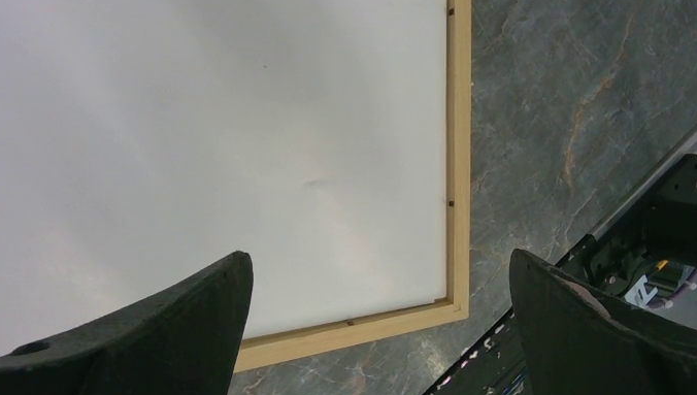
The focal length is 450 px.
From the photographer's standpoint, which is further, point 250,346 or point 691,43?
point 691,43

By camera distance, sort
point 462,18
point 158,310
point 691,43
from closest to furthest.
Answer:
point 158,310 < point 462,18 < point 691,43

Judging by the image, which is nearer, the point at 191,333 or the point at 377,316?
the point at 191,333

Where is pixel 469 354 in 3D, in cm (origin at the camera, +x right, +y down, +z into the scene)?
(10.7, 13.8, 38.4)

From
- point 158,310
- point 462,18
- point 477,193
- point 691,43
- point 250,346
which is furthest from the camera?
point 691,43

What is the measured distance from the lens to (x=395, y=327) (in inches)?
13.27

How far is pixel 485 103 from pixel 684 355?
1.052ft

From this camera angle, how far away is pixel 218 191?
0.289 m

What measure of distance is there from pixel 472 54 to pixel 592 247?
0.760 feet

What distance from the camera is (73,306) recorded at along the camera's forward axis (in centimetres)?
26.6

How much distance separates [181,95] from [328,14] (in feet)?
0.357

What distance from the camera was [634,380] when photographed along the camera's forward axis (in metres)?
0.070

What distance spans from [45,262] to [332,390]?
0.205 m

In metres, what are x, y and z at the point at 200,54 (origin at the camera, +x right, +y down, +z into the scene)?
(-0.088, -0.086, 0.276)

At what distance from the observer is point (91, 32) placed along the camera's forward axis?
10.01 inches

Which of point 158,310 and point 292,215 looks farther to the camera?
point 292,215

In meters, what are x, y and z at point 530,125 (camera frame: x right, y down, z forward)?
(0.160, -0.063, 0.380)

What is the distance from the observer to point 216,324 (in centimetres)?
11.8

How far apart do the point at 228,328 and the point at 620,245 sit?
435 millimetres

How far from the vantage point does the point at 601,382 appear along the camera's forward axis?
0.266 feet

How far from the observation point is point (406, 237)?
1.128 ft

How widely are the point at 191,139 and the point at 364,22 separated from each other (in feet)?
0.464

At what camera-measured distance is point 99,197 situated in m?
0.265
